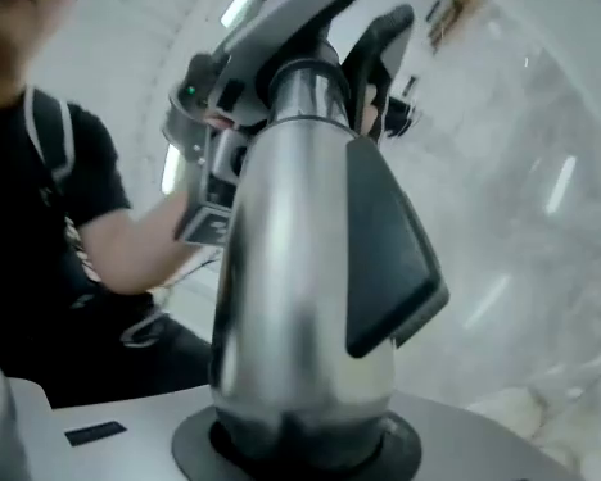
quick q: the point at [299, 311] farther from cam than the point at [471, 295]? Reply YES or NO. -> NO
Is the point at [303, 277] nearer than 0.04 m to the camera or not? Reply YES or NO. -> NO
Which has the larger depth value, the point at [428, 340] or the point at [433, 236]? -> the point at [433, 236]
